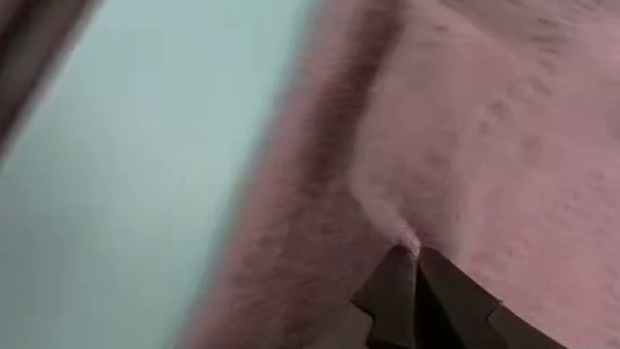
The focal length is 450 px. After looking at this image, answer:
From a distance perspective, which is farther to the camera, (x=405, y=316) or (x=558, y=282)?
(x=558, y=282)

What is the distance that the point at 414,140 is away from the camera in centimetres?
12.8

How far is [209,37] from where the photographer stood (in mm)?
129

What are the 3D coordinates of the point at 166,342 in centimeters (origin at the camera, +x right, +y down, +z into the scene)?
(-3.6, 4.3, 11.7)

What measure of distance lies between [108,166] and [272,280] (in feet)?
0.17

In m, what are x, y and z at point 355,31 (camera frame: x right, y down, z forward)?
(0.014, -0.043, 0.134)

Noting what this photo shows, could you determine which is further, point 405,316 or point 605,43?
point 605,43

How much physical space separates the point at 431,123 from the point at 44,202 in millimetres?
102

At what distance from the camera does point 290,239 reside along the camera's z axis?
0.12 meters

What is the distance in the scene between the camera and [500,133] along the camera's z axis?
5.33 inches

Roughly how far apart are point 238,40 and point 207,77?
1.4cm

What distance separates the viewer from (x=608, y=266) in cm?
14.7

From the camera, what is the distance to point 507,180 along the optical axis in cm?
13.5

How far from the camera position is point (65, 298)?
0.11m

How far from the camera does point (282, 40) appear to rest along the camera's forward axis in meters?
0.13

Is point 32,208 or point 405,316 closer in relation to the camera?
point 405,316

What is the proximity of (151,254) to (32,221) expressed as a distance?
0.089ft

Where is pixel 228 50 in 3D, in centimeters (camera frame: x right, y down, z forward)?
(-2.2, -3.4, 12.9)

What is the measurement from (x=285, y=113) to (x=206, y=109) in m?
0.02

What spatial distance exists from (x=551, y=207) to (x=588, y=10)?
2.83 inches

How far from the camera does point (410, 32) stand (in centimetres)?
13.3
